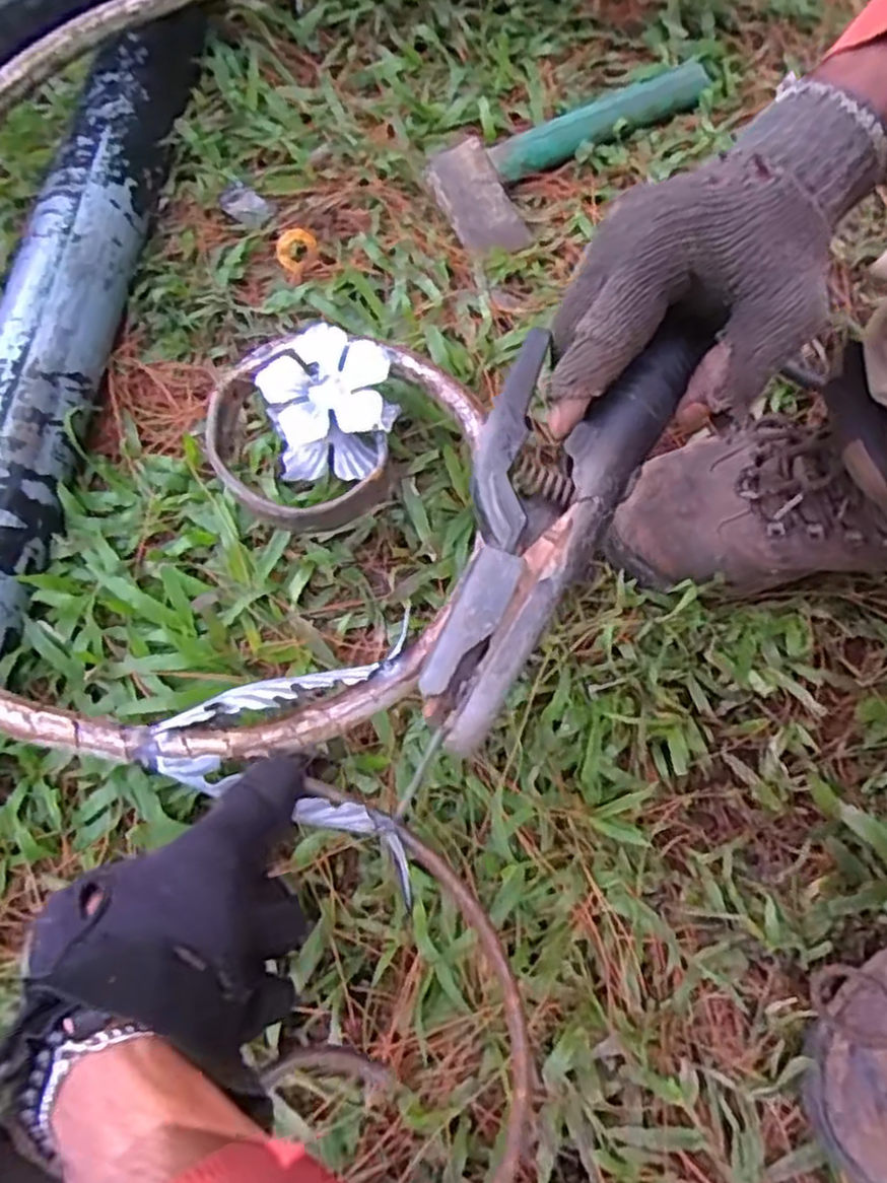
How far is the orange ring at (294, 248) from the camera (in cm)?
61.0
